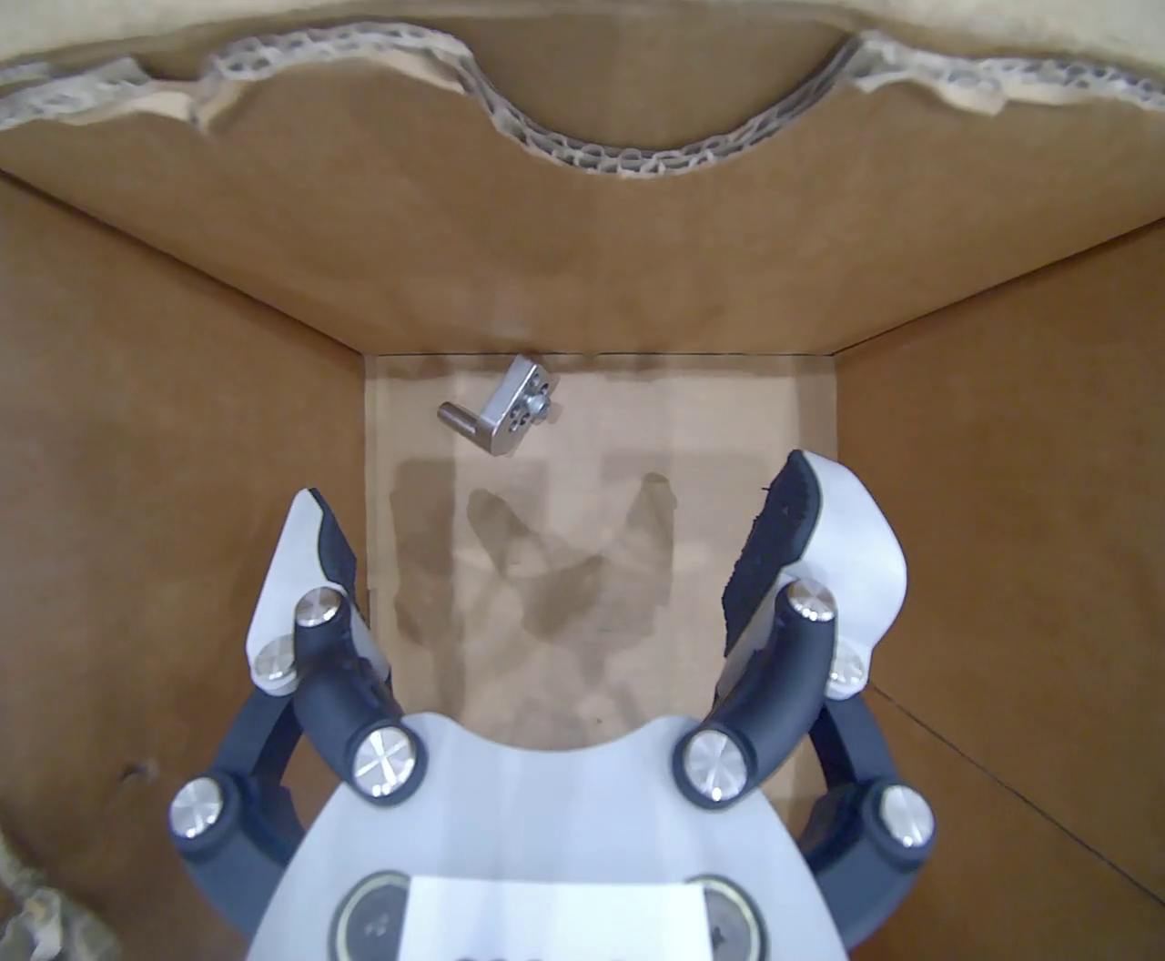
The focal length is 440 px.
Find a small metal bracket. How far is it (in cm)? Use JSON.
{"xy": [520, 401], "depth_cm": 17.5}
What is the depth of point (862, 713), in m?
0.07
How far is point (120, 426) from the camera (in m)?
0.09
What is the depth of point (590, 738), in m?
0.20
